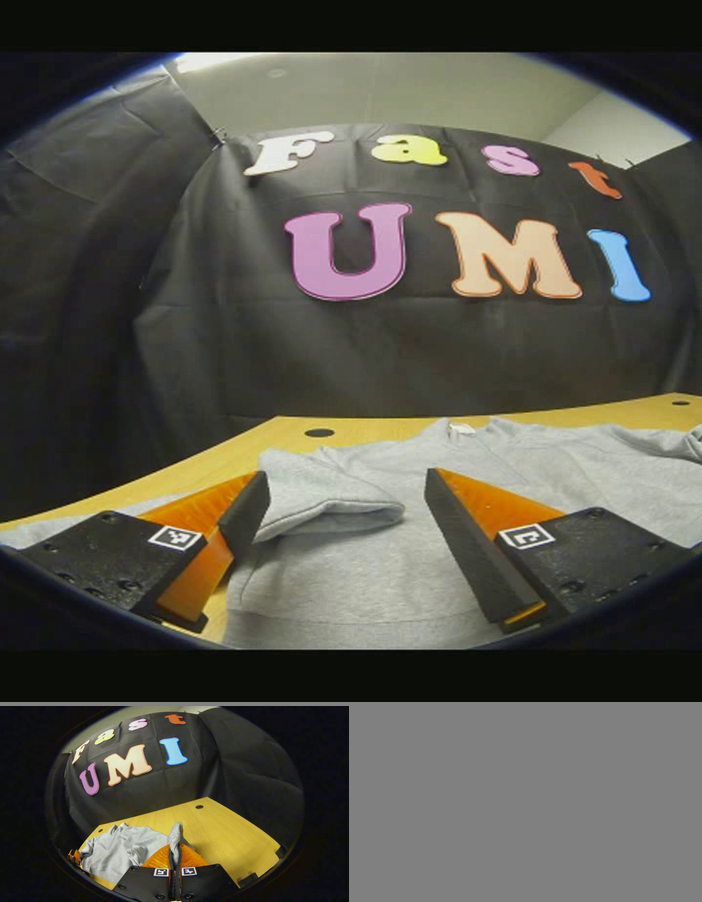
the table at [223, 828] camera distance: 13 inches.
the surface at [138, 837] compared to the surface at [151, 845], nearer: The surface at [151, 845].
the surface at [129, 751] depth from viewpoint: 19 inches.
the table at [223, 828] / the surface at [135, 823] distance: 22 inches.
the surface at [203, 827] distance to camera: 15 inches.
